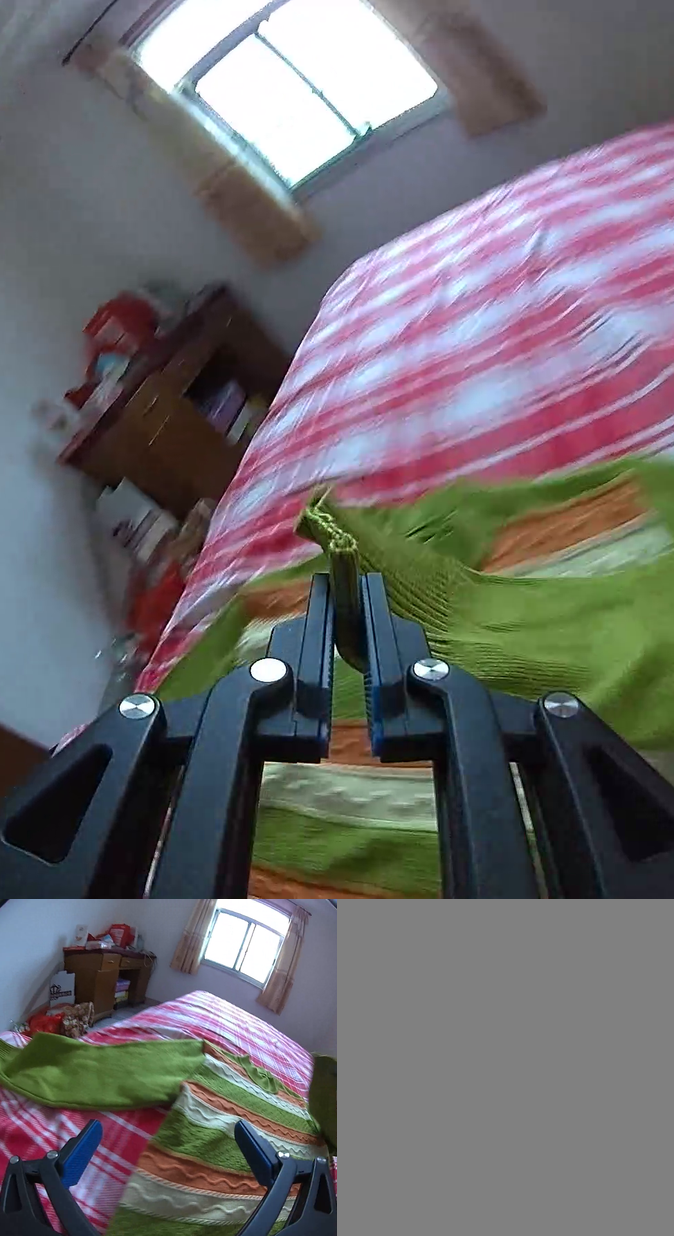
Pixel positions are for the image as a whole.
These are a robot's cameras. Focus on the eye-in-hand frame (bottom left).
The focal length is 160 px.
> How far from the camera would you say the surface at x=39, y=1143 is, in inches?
Approximately 4.1 in.
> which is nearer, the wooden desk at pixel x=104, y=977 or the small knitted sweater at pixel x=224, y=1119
The small knitted sweater is closest.
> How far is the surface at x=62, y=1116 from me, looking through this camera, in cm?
About 14.2 cm.
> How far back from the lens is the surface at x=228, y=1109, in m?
0.226 m.
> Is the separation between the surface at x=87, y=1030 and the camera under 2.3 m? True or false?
true
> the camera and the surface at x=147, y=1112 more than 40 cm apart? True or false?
false
